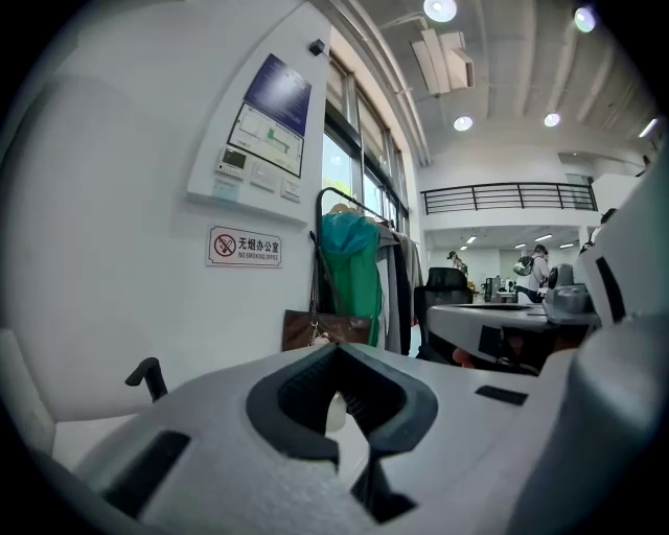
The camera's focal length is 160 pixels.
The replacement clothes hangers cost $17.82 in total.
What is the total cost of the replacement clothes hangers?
$17.82
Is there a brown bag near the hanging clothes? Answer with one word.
Yes
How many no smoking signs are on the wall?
One sign
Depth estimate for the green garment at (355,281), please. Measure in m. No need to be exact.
0.7
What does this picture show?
It shows a bright office with a white wall, clothes hanging on a rack by the windows, and people and desks in the background, seen past a grey and black gripper.
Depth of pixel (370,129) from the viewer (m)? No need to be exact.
2.6
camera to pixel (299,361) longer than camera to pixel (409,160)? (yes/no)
No
